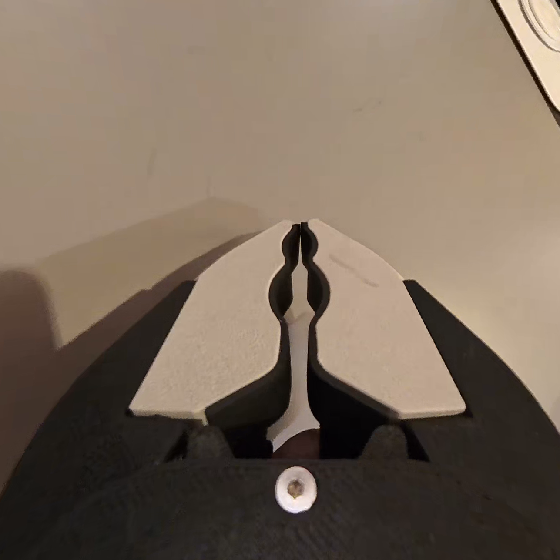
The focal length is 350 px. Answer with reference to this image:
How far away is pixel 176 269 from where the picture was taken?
141 mm

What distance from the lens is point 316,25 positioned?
201mm

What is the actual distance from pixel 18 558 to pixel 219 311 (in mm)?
50

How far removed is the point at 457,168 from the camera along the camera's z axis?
0.234 m

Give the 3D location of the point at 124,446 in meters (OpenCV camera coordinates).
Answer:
(-0.026, 0.027, 0.064)

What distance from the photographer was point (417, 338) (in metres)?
0.078

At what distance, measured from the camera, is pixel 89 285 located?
0.127m

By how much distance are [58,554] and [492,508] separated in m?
0.057

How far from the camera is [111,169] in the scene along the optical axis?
13.7 centimetres

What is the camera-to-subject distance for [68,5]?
0.461 feet

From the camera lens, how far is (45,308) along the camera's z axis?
121 millimetres

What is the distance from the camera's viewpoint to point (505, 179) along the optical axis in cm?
25.8

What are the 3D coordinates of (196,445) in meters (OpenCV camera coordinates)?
(-0.013, 0.027, 0.063)

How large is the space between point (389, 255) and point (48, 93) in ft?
0.554

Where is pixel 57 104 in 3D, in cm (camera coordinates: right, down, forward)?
(-8.3, -6.8, 13.3)
